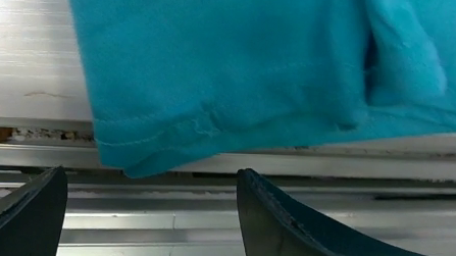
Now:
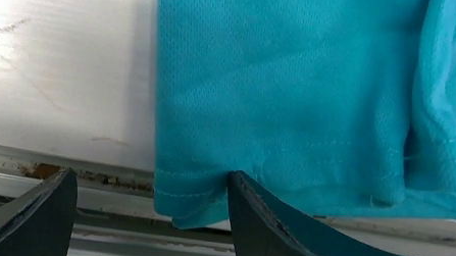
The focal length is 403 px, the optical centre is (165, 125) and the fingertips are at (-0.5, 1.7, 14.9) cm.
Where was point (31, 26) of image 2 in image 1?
out of view
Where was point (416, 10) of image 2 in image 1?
out of view
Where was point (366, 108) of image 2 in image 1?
[320, 20]
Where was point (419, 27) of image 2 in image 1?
out of view
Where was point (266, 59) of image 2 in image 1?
out of view
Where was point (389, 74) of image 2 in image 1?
out of view
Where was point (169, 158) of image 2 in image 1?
[106, 106]
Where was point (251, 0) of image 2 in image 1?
out of view
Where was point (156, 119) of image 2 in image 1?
[83, 65]
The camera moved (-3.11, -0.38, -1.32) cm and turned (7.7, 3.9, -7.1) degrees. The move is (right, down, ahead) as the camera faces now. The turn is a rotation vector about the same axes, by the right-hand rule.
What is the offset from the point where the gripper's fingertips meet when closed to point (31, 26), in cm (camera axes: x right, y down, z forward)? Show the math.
Match in image 1: out of view, so can't triangulate
Depth ≈ 13.4 cm
Right of the camera = (x − centre x) × depth ÷ focal length = (31 − 165) × 13.4 ÷ 403 = -4.5 cm
Down from the camera = (y − centre y) × depth ÷ focal length = (26 − 125) × 13.4 ÷ 403 = -3.3 cm
From the fingertips = (right, down, depth) − fingertips = (-4.5, -3.3, 13.4) − (-0.5, 1.7, 14.9) = (-4.0, -5.0, -1.5) cm
Would closing now pinch that exact spot? no
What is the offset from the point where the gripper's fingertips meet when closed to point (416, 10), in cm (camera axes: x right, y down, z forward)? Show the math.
Match in image 1: out of view, so can't triangulate
Depth ≈ 14.0 cm
Right of the camera ≈ 8.9 cm
Down from the camera ≈ -4.1 cm
From the fingertips = (right, down, depth) − fingertips = (8.9, -4.1, 14.0) − (-0.5, 1.7, 14.9) = (9.4, -5.8, -0.9) cm
Would closing now pinch that exact spot? no
